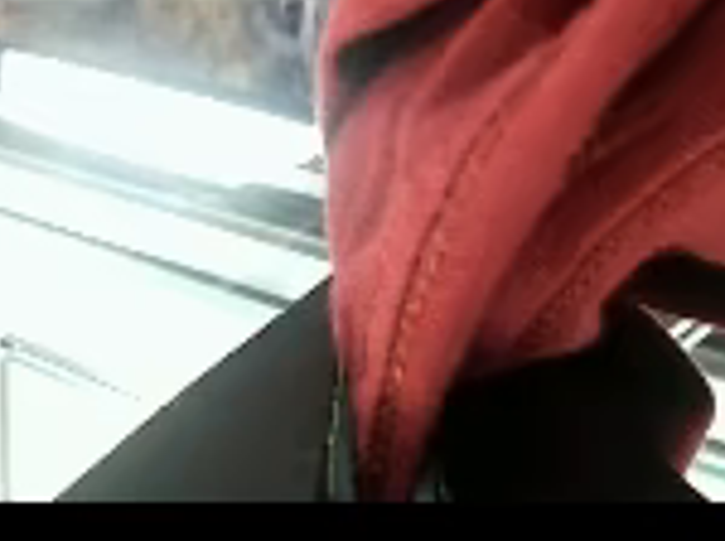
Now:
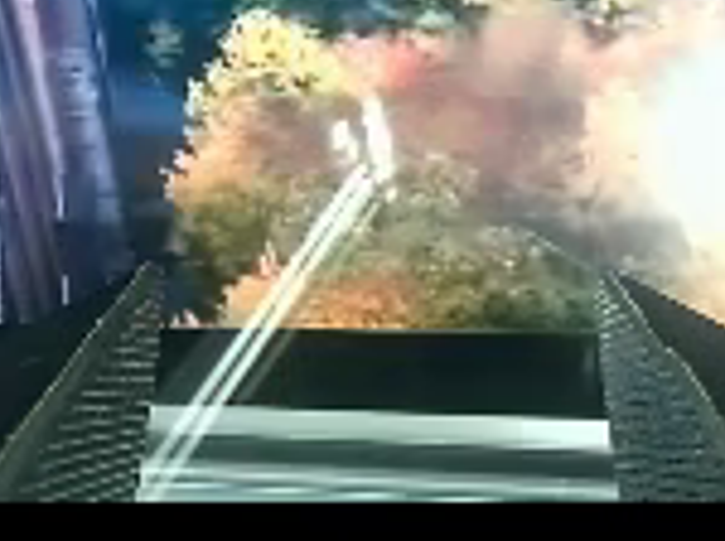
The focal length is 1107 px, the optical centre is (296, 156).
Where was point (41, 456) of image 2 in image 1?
on the gripper
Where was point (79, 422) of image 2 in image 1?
on the gripper
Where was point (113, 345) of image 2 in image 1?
on the gripper
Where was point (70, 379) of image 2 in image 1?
on the gripper
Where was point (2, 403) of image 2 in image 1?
on the gripper
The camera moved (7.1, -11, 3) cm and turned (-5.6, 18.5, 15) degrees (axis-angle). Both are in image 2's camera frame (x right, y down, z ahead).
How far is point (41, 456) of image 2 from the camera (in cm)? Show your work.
In image 1: it moves with the camera, so can't triangulate
Depth: about 13.6 cm
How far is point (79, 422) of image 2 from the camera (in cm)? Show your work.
In image 1: it moves with the camera, so can't triangulate
Depth: about 14.3 cm
